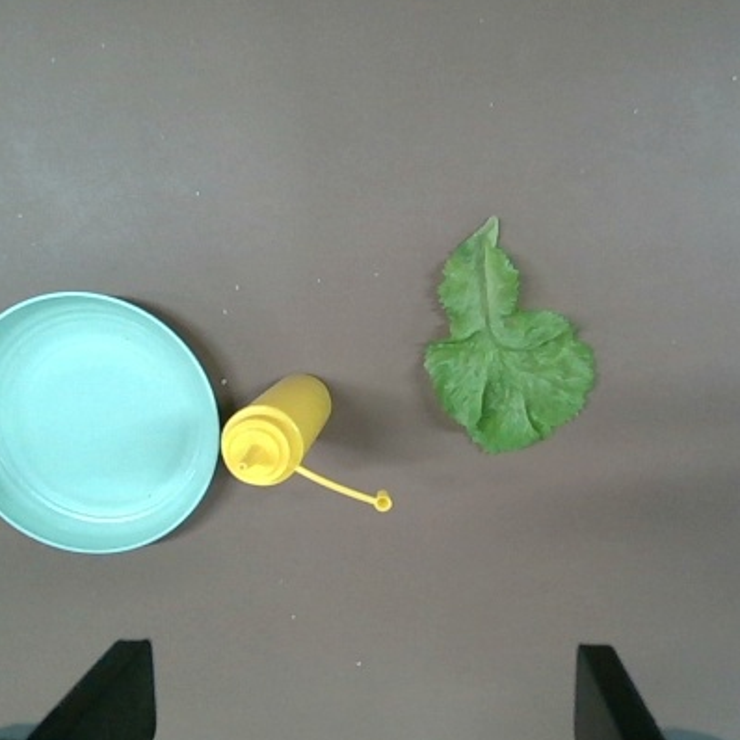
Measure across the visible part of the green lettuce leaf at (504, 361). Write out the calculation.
True size ≈ 14.5 cm
Opposite edges: (441, 274), (553, 429)
Size in pixels = sqrt((553 - 441)^2 + (429 - 274)^2) = 191 px
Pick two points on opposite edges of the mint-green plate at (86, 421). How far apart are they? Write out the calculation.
True size ≈ 19.8 cm
Opposite edges: (85, 292), (85, 553)
Size in pixels = 553 - 292 = 261 px
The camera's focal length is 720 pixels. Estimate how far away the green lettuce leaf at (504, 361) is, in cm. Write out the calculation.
Distance = focal length * true size / size in pixels = 720 * 14.5 / 191 = 54.7 cm
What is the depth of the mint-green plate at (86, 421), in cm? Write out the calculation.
Distance = focal length * true size / size in pixels = 720 * 19.8 / 261 = 54.6 cm
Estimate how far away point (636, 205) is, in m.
0.52
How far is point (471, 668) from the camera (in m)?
0.59
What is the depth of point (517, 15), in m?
0.50
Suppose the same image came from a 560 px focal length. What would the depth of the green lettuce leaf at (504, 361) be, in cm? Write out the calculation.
Distance = focal length * true size / size in pixels = 560 * 14.5 / 191 = 42.5 cm
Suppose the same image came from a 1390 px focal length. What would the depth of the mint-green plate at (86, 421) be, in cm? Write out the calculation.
Distance = focal length * true size / size in pixels = 1390 * 19.8 / 261 = 105.4 cm
